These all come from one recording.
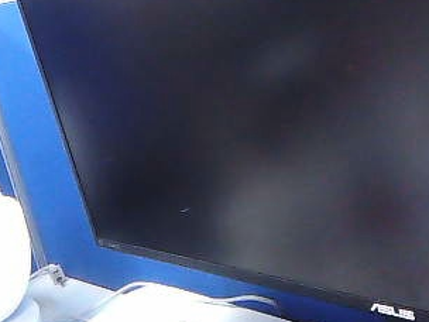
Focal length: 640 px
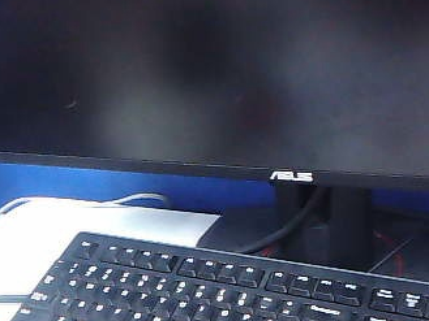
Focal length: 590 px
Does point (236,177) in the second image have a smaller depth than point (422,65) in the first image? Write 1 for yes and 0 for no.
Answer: 0
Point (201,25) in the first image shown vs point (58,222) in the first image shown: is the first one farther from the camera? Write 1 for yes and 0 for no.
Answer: 0
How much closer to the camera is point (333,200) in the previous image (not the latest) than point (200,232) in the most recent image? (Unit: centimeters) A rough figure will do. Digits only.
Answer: 17
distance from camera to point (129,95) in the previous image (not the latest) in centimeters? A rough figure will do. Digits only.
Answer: 52
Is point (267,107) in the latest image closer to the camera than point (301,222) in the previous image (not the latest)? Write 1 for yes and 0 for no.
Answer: 1
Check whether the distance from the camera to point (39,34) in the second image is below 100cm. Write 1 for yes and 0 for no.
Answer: 1
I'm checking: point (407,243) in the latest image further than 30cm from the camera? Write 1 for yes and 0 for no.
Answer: 1
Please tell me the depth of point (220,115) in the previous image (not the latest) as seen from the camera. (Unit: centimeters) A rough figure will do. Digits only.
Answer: 46
